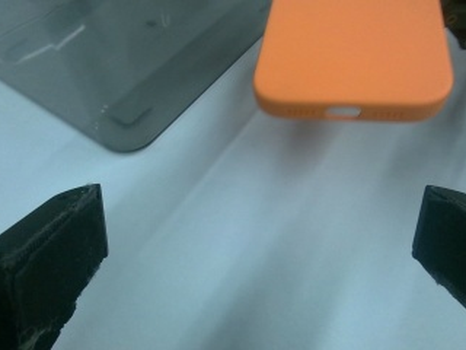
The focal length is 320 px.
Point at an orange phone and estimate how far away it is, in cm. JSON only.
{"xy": [354, 59], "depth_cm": 12.6}
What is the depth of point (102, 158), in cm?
19.2
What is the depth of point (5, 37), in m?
0.238
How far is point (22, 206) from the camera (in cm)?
17.3
